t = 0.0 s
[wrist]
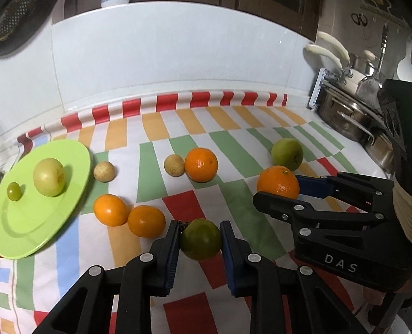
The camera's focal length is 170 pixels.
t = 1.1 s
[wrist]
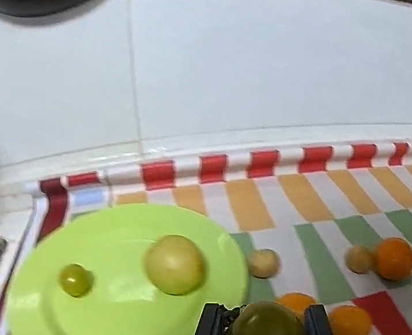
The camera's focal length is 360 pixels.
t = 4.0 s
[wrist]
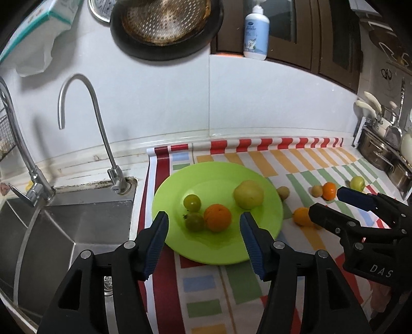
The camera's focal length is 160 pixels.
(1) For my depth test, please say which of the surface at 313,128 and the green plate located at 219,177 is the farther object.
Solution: surface at 313,128
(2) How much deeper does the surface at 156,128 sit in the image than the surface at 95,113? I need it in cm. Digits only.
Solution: 14.6
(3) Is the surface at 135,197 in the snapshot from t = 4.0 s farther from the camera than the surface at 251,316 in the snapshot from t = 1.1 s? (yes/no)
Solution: Yes
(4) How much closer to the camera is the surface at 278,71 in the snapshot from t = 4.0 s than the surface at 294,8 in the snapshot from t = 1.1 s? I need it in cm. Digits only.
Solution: 9.0
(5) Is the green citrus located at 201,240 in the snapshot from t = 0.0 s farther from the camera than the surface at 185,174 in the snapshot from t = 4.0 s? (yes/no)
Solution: No
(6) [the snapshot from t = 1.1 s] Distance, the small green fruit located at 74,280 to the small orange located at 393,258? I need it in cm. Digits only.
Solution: 28.5
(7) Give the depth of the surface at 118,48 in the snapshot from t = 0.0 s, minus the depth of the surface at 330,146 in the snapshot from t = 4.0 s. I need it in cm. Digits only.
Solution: -22.5
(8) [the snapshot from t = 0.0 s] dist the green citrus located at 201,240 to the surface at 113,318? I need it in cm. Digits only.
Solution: 11.1
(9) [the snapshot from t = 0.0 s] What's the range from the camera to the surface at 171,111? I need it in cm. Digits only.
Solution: 35.7
